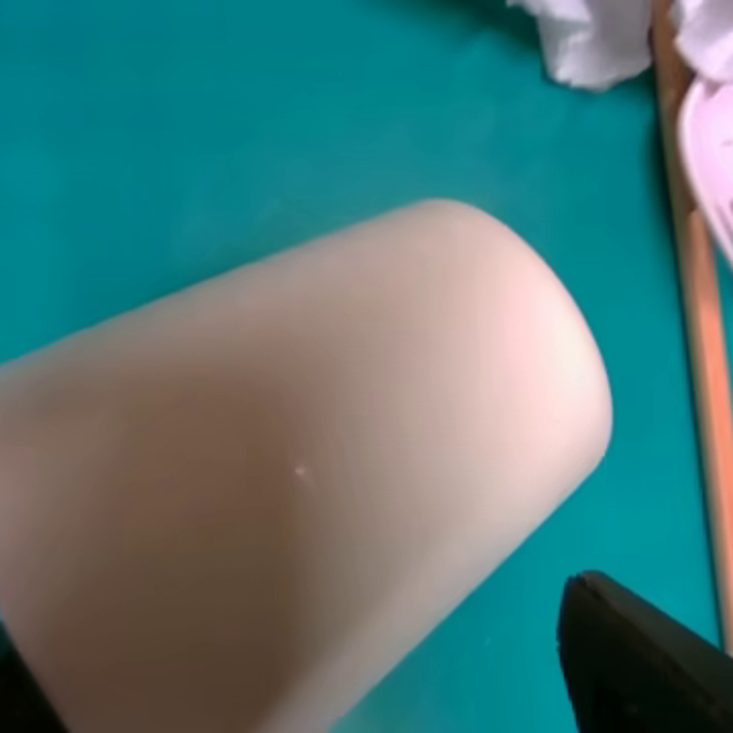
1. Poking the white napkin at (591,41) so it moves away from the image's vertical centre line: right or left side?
left
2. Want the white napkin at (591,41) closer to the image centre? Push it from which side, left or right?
right
